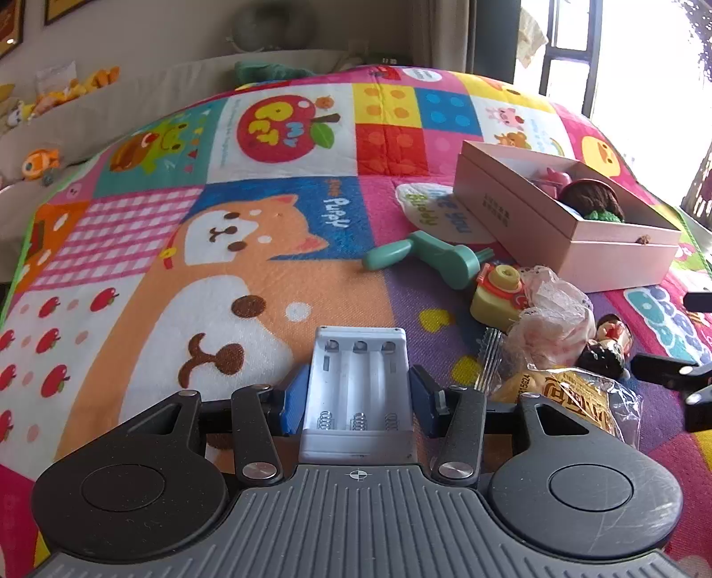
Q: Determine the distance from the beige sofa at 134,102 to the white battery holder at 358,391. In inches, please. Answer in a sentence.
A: The estimated distance from the white battery holder at 358,391 to the beige sofa at 134,102 is 51.6 in.
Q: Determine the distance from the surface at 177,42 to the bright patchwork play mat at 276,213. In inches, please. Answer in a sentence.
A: The estimated distance from the bright patchwork play mat at 276,213 to the surface at 177,42 is 49.0 in.
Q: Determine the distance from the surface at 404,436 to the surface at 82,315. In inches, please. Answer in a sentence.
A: The estimated distance from the surface at 82,315 to the surface at 404,436 is 10.4 in.
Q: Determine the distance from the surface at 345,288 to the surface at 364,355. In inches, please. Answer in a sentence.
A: The estimated distance from the surface at 364,355 to the surface at 345,288 is 3.4 in.
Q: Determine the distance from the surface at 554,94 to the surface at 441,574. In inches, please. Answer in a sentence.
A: The estimated distance from the surface at 441,574 to the surface at 554,94 is 133.9 in.
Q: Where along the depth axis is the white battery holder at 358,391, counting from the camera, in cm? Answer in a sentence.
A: In this image, the depth of the white battery holder at 358,391 is roughly 13.0 cm.
